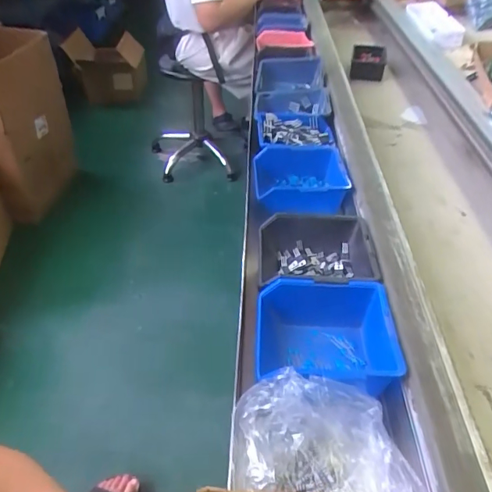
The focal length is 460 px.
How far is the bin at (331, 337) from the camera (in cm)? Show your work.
Edges: (255, 350), (402, 350)
Actual size: about 15.7 cm
Apparent size = 402 - 255 = 147 px
Depth = focal length * actual size / apparent size = 460 * 15.7 / 147 = 49.1 cm
